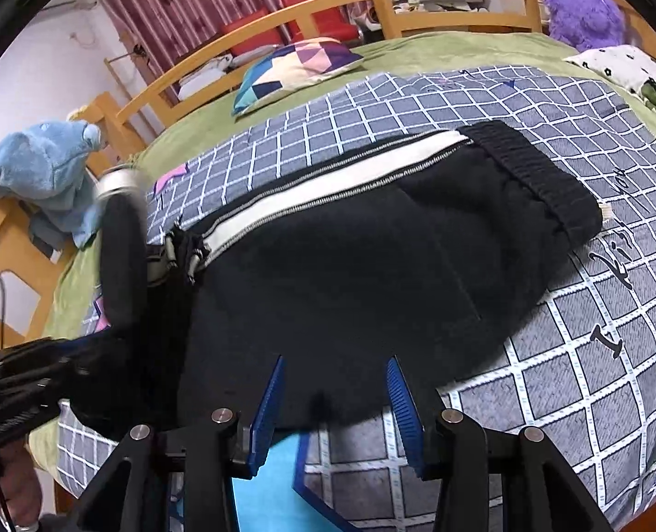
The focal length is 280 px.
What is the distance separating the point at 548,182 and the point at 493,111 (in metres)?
0.200

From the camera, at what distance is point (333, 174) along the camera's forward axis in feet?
0.883

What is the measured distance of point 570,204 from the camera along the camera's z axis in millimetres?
161

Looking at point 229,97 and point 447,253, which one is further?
point 229,97

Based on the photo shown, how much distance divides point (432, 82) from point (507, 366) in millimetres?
485

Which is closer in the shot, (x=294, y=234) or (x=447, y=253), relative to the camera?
(x=447, y=253)

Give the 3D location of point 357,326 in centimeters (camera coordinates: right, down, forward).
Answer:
(1.9, 4.0, 18.5)

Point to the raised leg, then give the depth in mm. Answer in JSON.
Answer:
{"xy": [331, 283], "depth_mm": 208}

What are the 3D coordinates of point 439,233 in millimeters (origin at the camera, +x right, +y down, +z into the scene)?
(81, -25, 196)

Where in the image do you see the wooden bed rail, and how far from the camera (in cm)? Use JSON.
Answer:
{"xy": [156, 91], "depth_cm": 81.6}

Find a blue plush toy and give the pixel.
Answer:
(41, 170)

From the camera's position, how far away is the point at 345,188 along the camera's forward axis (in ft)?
0.832

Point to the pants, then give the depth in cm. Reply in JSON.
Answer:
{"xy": [377, 262], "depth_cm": 20.1}

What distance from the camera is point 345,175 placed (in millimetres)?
263

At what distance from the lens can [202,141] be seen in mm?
667

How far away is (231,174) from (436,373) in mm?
378

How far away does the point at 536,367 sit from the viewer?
13.1 centimetres

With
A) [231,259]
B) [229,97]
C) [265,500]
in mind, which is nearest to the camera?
[265,500]

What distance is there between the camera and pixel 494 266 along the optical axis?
0.168 metres

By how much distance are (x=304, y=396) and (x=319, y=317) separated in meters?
0.057

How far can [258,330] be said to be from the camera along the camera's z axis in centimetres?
21.0
